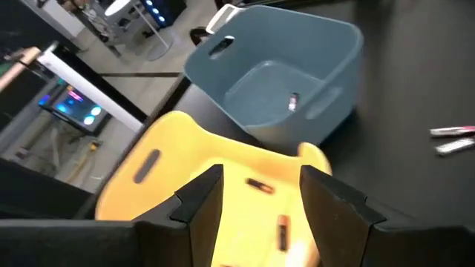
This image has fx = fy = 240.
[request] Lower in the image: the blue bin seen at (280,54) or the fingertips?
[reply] the fingertips
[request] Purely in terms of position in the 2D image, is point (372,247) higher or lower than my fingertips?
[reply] lower
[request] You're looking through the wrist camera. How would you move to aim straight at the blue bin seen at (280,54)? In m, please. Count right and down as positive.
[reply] 0.071, -0.045
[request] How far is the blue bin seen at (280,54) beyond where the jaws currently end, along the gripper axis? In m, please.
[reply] 0.413
